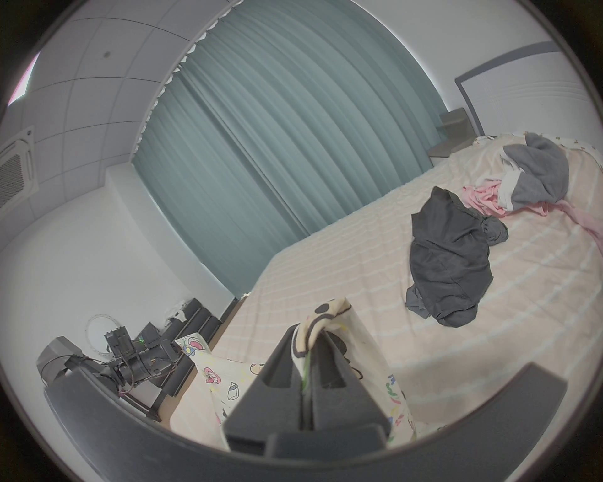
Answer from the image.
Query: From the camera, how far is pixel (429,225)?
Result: approx. 0.389 m
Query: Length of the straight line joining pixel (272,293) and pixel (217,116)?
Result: approx. 1.678 m
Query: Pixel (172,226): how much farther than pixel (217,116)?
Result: approx. 0.826 m
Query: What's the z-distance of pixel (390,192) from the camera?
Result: approx. 0.985 m
